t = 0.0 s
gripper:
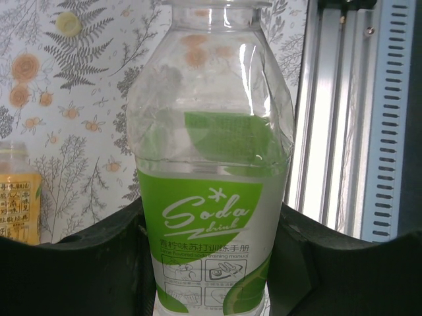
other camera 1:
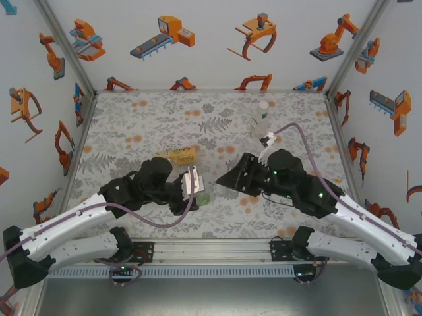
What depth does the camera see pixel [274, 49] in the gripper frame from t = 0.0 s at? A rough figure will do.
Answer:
around 33 cm
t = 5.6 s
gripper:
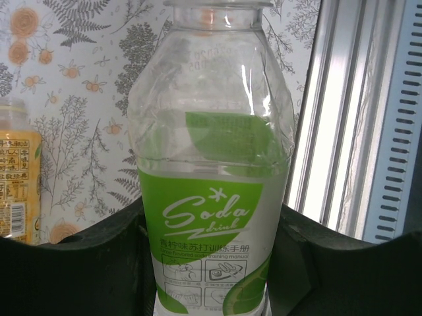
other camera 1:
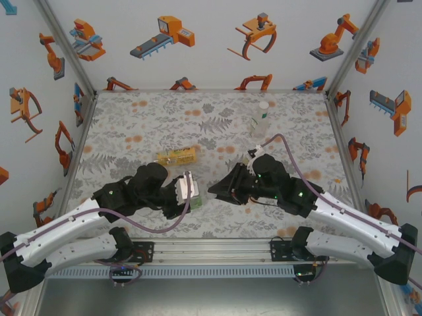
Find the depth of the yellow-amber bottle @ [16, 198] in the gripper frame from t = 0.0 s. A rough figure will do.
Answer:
around 29 cm
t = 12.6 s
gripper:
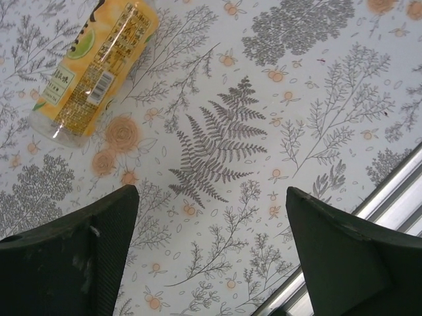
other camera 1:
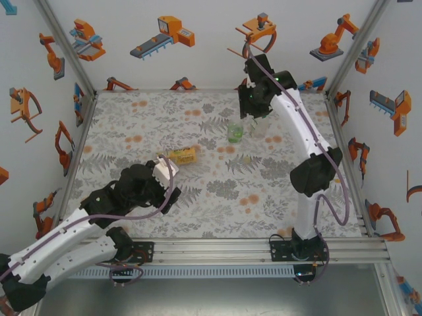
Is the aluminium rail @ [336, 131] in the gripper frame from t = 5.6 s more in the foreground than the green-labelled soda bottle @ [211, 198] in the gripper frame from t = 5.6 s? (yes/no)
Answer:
no
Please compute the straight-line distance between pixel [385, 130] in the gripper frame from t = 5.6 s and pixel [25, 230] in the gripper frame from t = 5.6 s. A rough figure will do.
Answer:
around 42 cm
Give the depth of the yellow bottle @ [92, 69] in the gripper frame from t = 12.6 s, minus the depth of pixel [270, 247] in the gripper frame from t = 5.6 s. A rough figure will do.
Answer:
16 cm
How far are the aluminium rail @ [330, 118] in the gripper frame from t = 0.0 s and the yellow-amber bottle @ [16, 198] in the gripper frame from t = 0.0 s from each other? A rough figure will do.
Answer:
around 38 cm
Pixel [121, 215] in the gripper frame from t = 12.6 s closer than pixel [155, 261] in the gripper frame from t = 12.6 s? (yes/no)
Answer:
yes
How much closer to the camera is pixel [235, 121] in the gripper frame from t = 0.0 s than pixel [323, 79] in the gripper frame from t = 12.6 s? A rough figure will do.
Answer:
22 cm
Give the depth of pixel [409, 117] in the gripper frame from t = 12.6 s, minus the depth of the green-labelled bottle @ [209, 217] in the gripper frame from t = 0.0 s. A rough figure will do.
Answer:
19 cm
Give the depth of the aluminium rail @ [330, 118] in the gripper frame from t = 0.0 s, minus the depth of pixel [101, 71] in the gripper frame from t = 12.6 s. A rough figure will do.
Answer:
6 cm
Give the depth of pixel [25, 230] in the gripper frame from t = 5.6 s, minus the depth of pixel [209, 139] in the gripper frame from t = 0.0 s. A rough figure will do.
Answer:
21 cm
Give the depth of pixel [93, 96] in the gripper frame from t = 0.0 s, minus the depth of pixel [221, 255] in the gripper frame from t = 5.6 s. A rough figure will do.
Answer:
25 cm
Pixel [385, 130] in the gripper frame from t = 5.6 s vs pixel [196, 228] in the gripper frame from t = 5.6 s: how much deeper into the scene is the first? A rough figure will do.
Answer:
around 20 cm
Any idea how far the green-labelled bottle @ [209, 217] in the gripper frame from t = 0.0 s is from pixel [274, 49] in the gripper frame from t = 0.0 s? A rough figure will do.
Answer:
around 31 cm
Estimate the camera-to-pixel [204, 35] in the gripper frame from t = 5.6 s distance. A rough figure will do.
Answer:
around 7 cm
